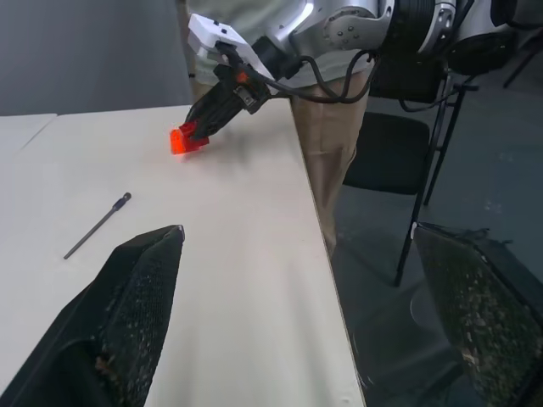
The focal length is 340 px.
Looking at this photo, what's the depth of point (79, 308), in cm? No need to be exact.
6 centimetres

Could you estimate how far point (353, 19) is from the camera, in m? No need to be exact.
0.33 metres

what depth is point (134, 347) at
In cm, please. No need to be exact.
7 centimetres

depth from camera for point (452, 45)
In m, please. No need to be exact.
0.34 metres

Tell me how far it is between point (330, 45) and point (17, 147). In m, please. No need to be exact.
0.50 metres

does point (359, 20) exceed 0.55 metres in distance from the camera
no

